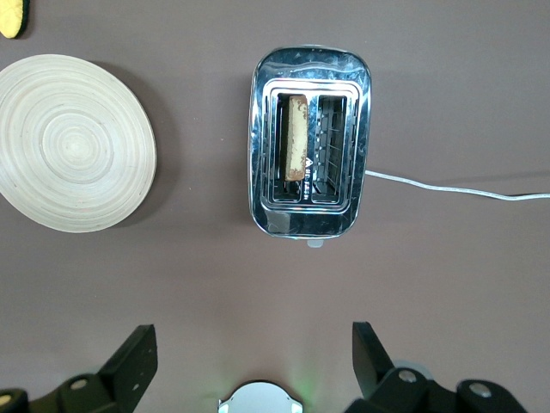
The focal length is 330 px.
[request] How much is the distance from the toaster at 309,142 to the spot at 524,249?
A: 53.5 cm
B: 95.8 cm
C: 307.4 cm
D: 171.6 cm
[reply] A: 53.5 cm
[request] closer to camera: the spot at 453,30 or the toaster at 309,142?
A: the spot at 453,30
B: the toaster at 309,142
[reply] B: the toaster at 309,142
[request] Checking: how far is the spot at 178,249 from my camera right now?
A: 45.7 cm
B: 65.8 cm
C: 31.8 cm
[reply] B: 65.8 cm
[request] Between the spot at 200,342 and the spot at 482,110, which is nearer the lens?
A: the spot at 482,110
B: the spot at 200,342
[reply] A: the spot at 482,110
[request] Give me the depth of the spot at 295,391.
A: 256.2 cm
B: 40.3 cm
C: 138.3 cm
D: 74.6 cm
[reply] D: 74.6 cm
